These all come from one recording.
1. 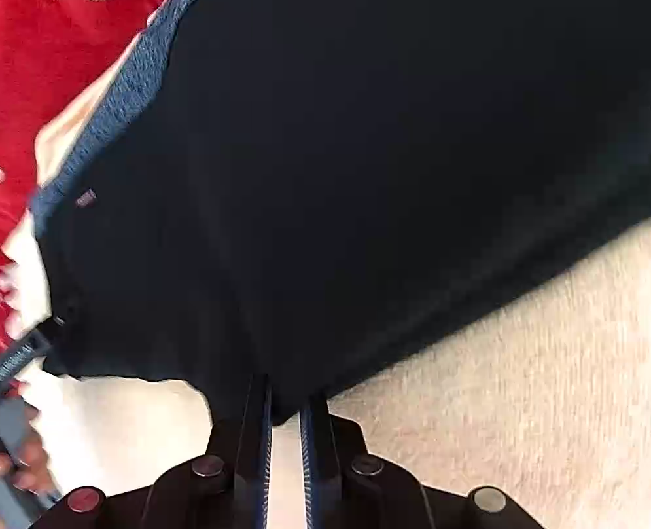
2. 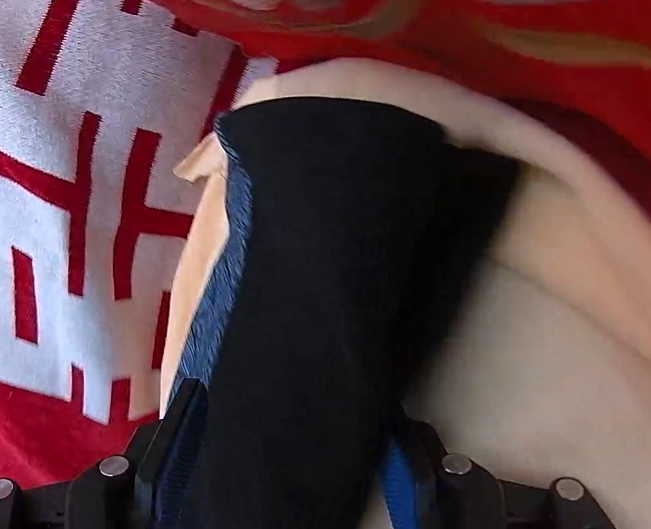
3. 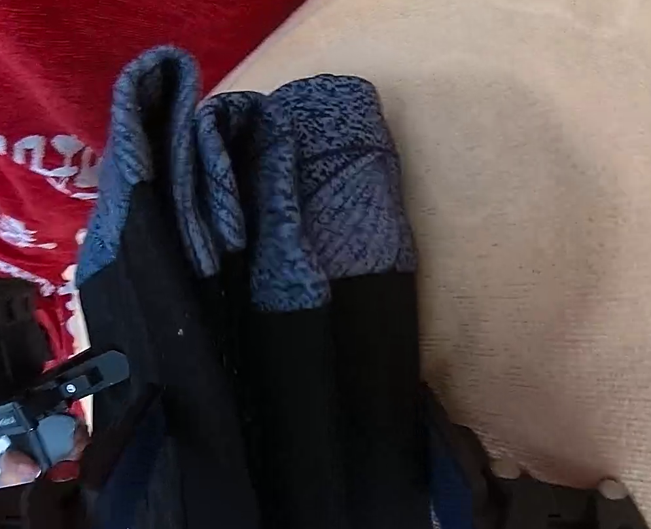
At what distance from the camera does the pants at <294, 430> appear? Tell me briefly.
The camera is 9.2 cm from the pants at <294, 430>.
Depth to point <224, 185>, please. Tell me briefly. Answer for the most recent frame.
About 9.2 cm.
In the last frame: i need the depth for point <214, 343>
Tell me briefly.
Roughly 9.4 cm.
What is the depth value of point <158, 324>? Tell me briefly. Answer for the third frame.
Roughly 9.4 cm.
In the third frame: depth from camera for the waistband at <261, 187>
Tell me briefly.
Depth: 9.5 cm.
